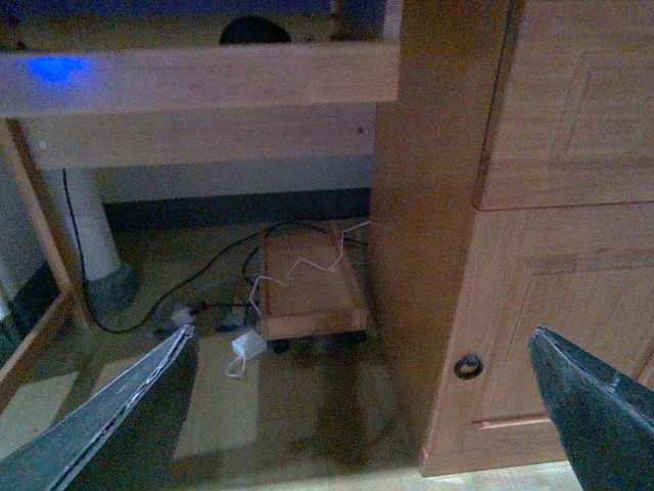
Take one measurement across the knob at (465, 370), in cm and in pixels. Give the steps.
True span ≈ 4.2 cm
Edge pixels: (458, 378), (478, 357)
Span in pixels = √((478 − 458)² + (378 − 357)²) = 29 px
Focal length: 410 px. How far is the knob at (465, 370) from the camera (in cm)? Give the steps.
Distance from the camera = focal length × true span / span in pixels = 410 × 4.2 / 29 = 59.4 cm
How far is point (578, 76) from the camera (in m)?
0.366
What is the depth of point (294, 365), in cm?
94.2
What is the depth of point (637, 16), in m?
0.349
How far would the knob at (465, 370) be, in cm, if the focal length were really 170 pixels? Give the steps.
Distance from the camera = focal length × true span / span in pixels = 170 × 4.2 / 29 = 24.6 cm
